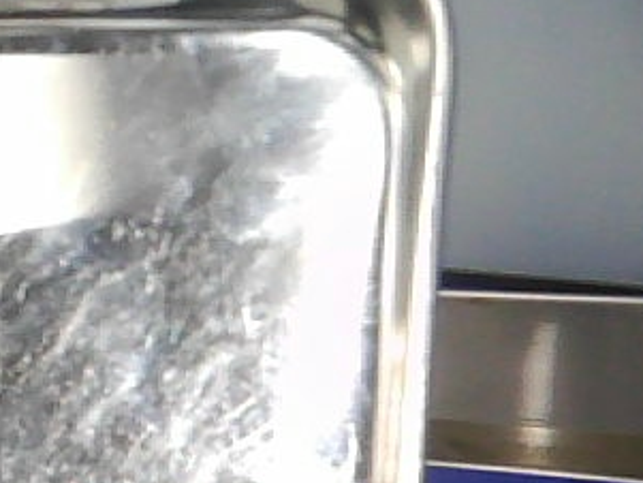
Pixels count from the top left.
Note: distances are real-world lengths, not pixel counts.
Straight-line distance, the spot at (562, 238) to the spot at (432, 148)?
~184 mm

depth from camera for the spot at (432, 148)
Maybe 156 mm.

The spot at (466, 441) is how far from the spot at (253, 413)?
About 182 mm apart.

